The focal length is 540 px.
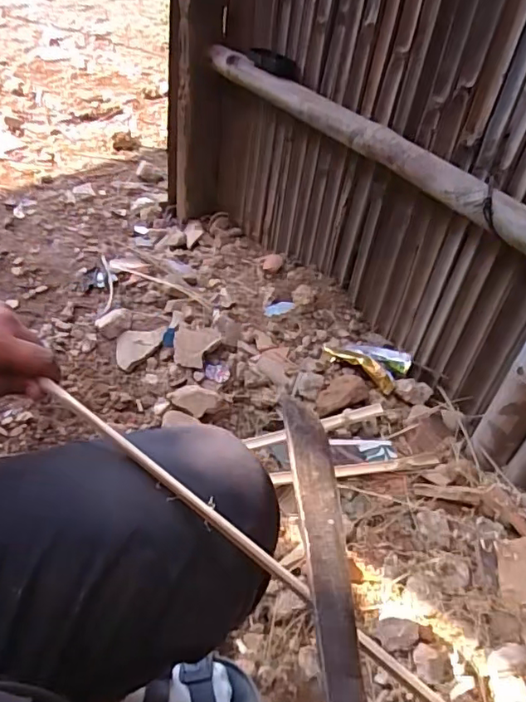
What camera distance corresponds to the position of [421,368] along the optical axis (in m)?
1.038

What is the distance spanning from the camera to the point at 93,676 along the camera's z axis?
1.230ft

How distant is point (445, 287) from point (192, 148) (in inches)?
29.93

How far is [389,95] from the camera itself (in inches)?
37.85

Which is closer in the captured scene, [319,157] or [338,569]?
[338,569]

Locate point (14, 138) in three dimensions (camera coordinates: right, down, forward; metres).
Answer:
(-0.804, -0.686, 1.751)

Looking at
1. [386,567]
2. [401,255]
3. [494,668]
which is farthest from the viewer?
[401,255]

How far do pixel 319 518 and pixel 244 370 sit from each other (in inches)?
27.02

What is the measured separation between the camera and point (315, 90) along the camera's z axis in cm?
106.9

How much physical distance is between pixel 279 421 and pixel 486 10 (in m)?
0.718

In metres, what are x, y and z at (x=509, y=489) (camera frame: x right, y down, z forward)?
(0.398, 0.224, 0.873)

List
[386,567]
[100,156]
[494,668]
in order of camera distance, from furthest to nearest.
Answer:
[100,156] → [386,567] → [494,668]

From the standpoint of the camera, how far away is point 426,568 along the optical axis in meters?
0.793

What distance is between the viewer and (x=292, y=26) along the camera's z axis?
3.790 ft

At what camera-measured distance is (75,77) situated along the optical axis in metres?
2.279

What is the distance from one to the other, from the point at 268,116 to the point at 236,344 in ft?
1.710

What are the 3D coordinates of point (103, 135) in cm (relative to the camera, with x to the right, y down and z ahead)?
(-53.9, -72.6, 182.5)

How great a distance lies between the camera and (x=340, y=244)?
3.822 ft

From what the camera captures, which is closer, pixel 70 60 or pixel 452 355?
pixel 452 355

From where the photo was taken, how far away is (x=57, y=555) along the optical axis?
1.231 feet

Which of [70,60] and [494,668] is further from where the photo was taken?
[70,60]

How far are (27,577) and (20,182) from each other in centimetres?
149.4

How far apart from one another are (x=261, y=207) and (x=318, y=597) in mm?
1142
